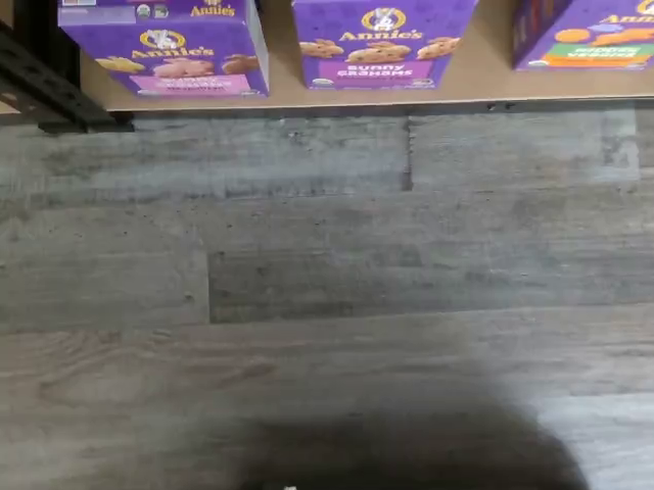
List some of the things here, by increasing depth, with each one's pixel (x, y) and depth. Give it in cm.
- purple snack box: [166, 48]; 49.7 cm
- purple snack box: [344, 44]; 52.7 cm
- purple snack box: [560, 35]; 55.4 cm
- shelf: [480, 70]; 65.4 cm

